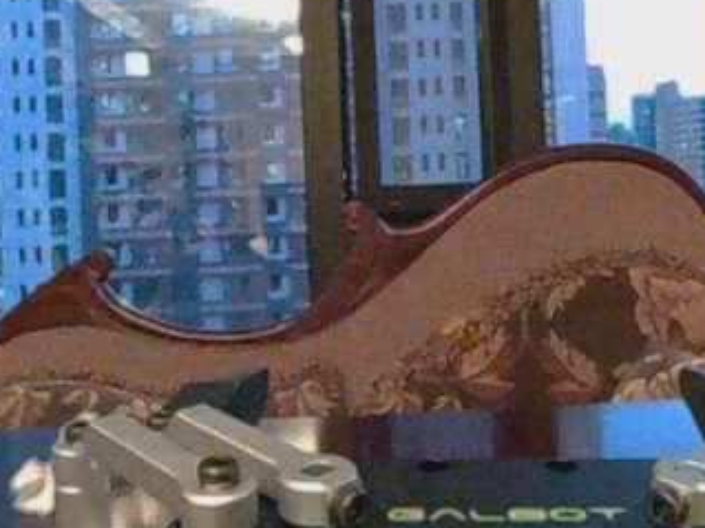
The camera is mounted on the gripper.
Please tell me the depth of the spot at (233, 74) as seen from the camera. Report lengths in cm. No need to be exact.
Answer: 258
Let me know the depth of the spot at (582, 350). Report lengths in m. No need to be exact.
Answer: 1.49
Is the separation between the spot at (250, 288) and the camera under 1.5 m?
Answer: No
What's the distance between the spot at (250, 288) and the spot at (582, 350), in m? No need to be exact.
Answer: 1.35
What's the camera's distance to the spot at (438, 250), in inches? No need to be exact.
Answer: 70
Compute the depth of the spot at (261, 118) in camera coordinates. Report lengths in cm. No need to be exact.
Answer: 259
